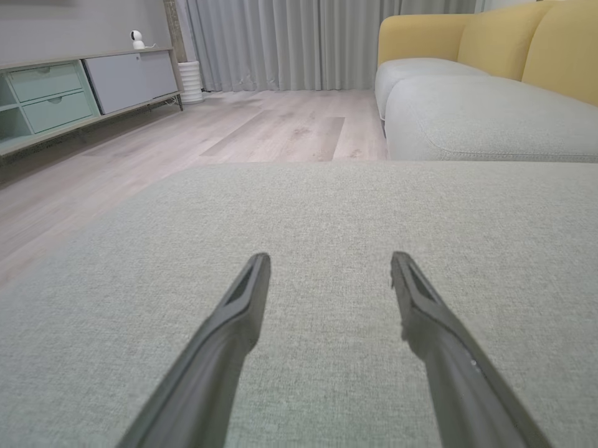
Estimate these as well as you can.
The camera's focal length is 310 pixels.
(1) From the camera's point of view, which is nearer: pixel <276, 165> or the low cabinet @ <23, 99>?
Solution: pixel <276, 165>
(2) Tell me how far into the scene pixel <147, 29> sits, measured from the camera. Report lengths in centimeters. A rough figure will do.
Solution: ~271 centimeters
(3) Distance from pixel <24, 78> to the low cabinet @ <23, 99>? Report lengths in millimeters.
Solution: ~103 millimeters
